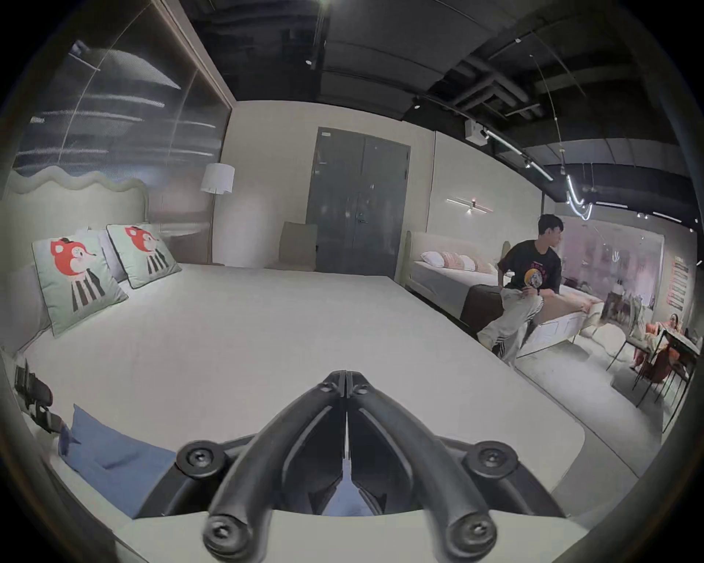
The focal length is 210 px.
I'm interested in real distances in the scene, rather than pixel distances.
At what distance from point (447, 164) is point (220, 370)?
3.848m

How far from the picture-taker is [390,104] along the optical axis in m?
2.208

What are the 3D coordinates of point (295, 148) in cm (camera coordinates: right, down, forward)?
(-79.3, -187.9, 245.7)

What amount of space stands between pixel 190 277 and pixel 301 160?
231.3 cm

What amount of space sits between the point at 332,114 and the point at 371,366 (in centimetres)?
330.3

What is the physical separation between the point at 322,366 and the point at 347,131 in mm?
3161

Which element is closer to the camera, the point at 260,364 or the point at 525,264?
the point at 260,364

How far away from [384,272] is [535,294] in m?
2.295

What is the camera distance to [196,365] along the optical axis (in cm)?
35.5

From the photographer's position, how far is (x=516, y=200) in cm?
337.1

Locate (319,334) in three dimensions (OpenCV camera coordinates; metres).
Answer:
(-0.096, 0.154, 0.600)

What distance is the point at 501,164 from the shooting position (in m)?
3.098

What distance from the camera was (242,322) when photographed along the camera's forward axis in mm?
592

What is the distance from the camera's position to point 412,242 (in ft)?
9.680

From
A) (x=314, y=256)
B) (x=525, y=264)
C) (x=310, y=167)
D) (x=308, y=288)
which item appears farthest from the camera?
(x=310, y=167)

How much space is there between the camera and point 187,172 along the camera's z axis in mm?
1578

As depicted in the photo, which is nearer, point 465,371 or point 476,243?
point 465,371

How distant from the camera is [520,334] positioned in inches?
43.64

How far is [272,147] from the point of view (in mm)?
2383

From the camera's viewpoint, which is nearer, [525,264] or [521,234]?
[525,264]

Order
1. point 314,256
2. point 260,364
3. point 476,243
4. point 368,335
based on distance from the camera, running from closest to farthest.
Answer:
point 260,364 → point 368,335 → point 314,256 → point 476,243

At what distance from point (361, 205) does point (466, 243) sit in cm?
187.5

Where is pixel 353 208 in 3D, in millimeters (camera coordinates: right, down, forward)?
(22, -1058, 2861)
